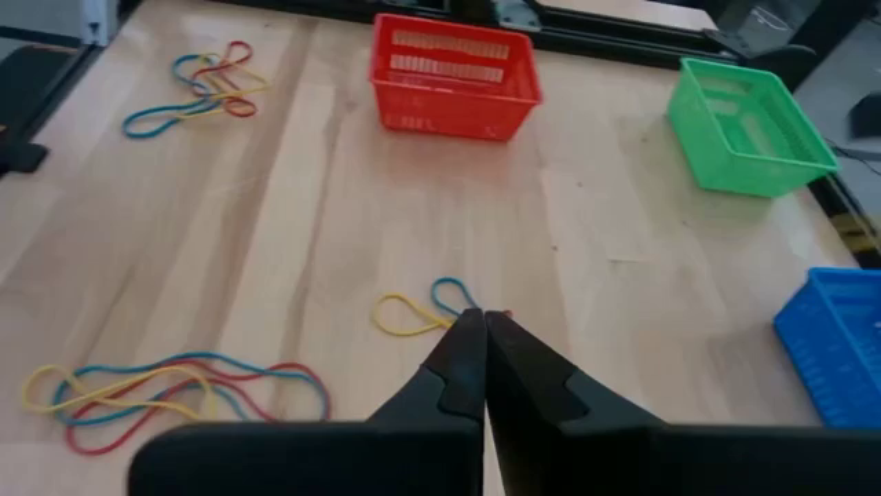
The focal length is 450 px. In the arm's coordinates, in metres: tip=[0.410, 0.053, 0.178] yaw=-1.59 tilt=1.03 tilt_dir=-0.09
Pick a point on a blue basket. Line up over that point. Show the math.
Blue basket: pixel (828, 323)
Going straight down, the gripper lands at: (426, 479)
Gap right in the picture ≈ 0.270 m
Gap up in the picture ≈ 0.095 m
Picture right, in the arm's axes = (cos(yaw), sin(yaw)) = (cos(-1.59), sin(-1.59)) = (-0.019, -1.000)
Picture up, in the arm's axes = (-sin(yaw), cos(yaw)) = (1.000, -0.019)
Move = gap right · picture right + gap up · picture up = 0.270 · (-0.019, -1.000) + 0.095 · (1.000, -0.019) = (0.090, -0.272) m
Target = tip + move = (0.410, 0.053) + (0.090, -0.272) = (0.500, -0.219) m
Length of the move = √(0.090² + (-0.272)²) = 0.287 m
Lined up before moving (within 0.02 m)? 0.287 ≥ 0.02, so no
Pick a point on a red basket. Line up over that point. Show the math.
Red basket: pixel (472, 75)
Going straight down, the gripper lands at: (426, 479)
Gap right in the picture ≈ 0.038 m
Gap up in the picture ≈ 0.386 m
Picture right, in the arm's axes = (cos(yaw), sin(yaw)) = (cos(-1.59), sin(-1.59)) = (-0.019, -1.000)
Picture up, in the arm's axes = (-sin(yaw), cos(yaw)) = (1.000, -0.019)
Move = gap right · picture right + gap up · picture up = 0.038 · (-0.019, -1.000) + 0.386 · (1.000, -0.019) = (0.385, -0.045) m
Target = tip + move = (0.410, 0.053) + (0.385, -0.045) = (0.795, 0.008) m
Length of the move = √(0.385² + (-0.045)²) = 0.388 m
Lined up before moving (within 0.02 m)? 0.388 ≥ 0.02, so no
